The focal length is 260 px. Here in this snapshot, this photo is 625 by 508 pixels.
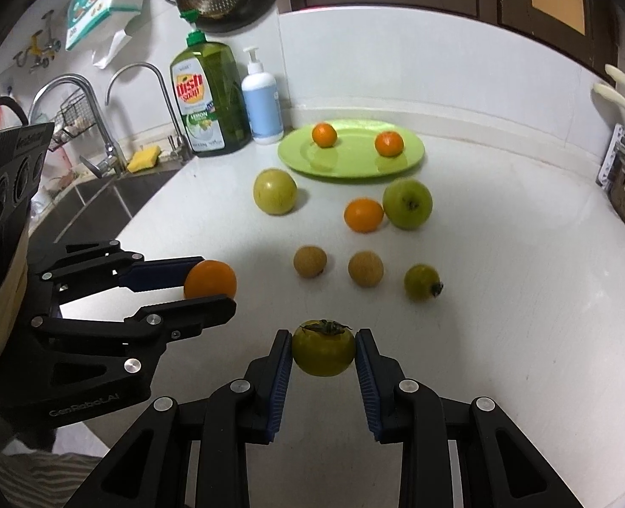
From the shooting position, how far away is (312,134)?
0.384 meters

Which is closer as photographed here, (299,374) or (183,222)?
(299,374)

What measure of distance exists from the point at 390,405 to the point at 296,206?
25.8cm

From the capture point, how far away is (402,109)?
0.414 m

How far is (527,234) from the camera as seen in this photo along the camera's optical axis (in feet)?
0.759

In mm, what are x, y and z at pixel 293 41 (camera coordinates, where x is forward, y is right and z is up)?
(364, -39, 394)

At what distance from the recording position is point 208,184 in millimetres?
375

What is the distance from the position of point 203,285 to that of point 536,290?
27.9 centimetres

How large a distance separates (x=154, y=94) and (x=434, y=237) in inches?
27.57

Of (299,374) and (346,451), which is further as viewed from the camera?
(299,374)

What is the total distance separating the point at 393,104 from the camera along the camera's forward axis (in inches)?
16.39

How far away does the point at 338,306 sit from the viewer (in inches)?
7.98

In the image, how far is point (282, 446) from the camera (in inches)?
5.22

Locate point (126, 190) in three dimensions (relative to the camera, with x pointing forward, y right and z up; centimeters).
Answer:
(57.6, -51.4, 18.1)

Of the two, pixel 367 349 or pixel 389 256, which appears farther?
pixel 389 256

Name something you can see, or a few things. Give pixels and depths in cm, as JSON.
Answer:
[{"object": "green persimmon", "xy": [323, 347], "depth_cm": 10.6}]

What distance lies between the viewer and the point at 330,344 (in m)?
0.106

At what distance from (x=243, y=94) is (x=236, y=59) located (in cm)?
11.9
